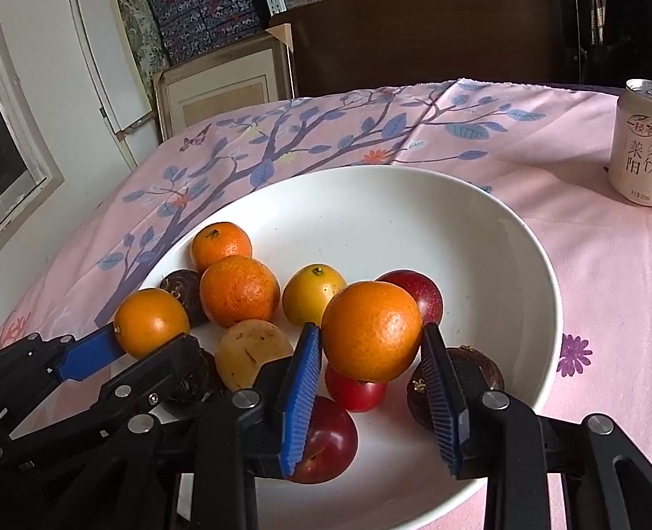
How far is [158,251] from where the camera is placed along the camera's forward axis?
0.33 meters

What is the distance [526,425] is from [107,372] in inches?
10.94

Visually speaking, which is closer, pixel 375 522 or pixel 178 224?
pixel 375 522

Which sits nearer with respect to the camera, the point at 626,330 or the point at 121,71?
the point at 626,330

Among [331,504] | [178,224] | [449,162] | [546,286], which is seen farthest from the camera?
[178,224]

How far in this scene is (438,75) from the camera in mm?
901

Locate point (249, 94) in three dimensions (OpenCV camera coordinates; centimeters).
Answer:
(-27.5, -57.2, 110.8)

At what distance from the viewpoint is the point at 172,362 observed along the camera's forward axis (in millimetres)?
141

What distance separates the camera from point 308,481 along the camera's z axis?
126mm

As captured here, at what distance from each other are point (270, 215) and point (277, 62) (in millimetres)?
953

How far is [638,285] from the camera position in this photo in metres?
0.15

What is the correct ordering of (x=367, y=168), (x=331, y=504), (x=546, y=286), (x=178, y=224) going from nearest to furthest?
1. (x=331, y=504)
2. (x=546, y=286)
3. (x=367, y=168)
4. (x=178, y=224)

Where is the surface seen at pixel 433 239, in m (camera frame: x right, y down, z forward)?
(0.071, -0.017, 0.229)

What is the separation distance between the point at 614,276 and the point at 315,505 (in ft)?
0.69

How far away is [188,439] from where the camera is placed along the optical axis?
7.3cm

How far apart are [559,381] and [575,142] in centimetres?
25.4

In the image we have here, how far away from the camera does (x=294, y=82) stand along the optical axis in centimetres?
102.2

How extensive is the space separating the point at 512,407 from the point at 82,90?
1.51 metres

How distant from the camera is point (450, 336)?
0.582 feet

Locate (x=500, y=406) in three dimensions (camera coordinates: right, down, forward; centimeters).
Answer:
(3.9, 3.3, 7.0)

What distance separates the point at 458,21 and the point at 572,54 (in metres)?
0.34

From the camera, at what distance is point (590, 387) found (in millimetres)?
133

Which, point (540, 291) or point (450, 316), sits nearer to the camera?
point (540, 291)
